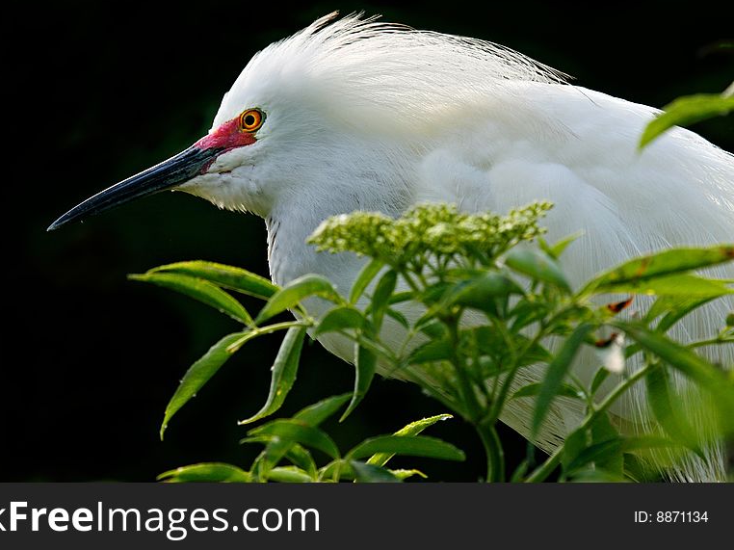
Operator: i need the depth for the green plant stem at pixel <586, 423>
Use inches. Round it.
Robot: 26 inches
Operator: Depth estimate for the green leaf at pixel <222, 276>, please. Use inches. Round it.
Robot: 26 inches
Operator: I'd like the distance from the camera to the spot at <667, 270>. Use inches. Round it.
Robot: 24 inches
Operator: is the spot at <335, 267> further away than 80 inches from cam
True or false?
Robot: false
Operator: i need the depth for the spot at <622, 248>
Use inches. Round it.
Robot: 39 inches
